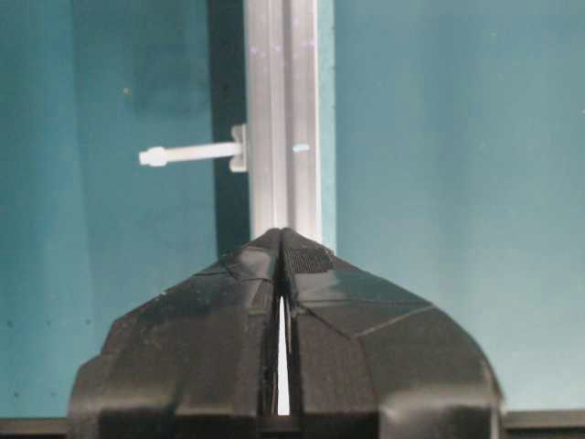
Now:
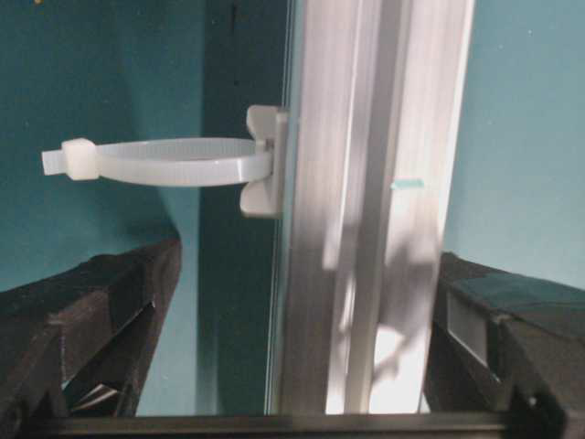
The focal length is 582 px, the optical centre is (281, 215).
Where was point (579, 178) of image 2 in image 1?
[419, 161]
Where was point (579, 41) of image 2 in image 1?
[407, 88]
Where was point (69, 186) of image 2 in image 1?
[143, 185]
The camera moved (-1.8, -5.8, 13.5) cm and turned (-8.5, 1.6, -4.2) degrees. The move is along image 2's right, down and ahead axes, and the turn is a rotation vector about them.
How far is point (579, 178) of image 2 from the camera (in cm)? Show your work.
In image 1: (419, 161)
Lens distortion: small
Without the rotation = (419, 161) rotated by (8.5, -1.6, 4.2) degrees = (412, 83)
Disparity in x = 412 - 579 = -167 px
Pixels from centre = 412 - 281 = 131 px
Depth = (focal length * move right - pixels from centre * move ahead) / disparity = (582 * (-1.8) - 131 * 13.5) / (-167) = (-1047.6 - 1768.5) / (-167) = -2816.1 / (-167) = 16.9 cm
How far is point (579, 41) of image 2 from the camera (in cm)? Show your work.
In image 1: (407, 88)
Lens distortion: small
Without the rotation = (407, 88) rotated by (8.5, -1.6, 4.2) degrees = (408, 5)
Disparity in x = 408 - 579 = -171 px
Pixels from centre = 408 - 281 = 127 px
Depth = (focal length * move right - pixels from centre * move ahead) / disparity = (582 * (-1.8) - 127 * 13.5) / (-171) = (-1047.6 - 1714.5) / (-171) = -2762.1 / (-171) = 16.2 cm
